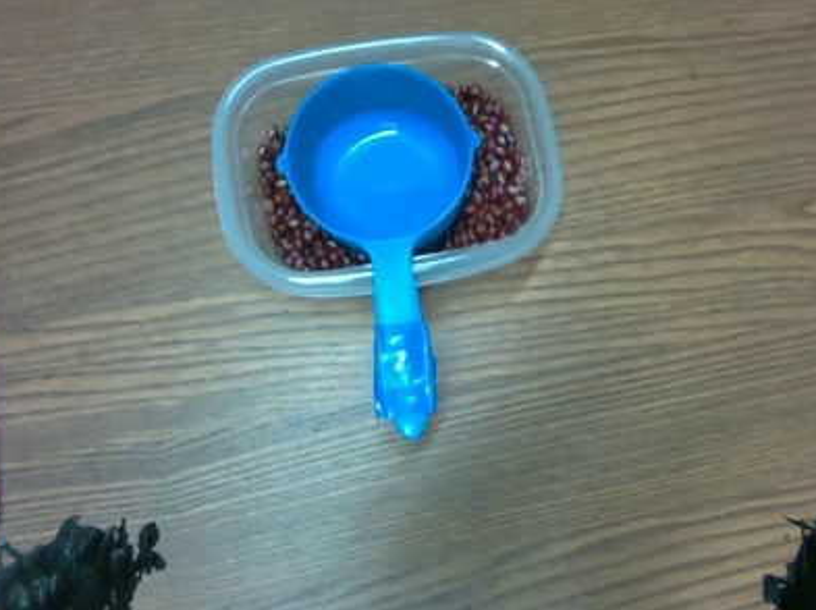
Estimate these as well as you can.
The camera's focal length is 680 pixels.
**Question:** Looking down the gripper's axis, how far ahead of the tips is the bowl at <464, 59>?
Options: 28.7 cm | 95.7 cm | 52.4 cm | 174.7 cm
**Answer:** 28.7 cm

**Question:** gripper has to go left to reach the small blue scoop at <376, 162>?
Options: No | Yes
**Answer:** Yes

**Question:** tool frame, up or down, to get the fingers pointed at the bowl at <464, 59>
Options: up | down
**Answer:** up

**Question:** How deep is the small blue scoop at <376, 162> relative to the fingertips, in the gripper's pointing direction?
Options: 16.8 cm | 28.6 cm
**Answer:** 28.6 cm

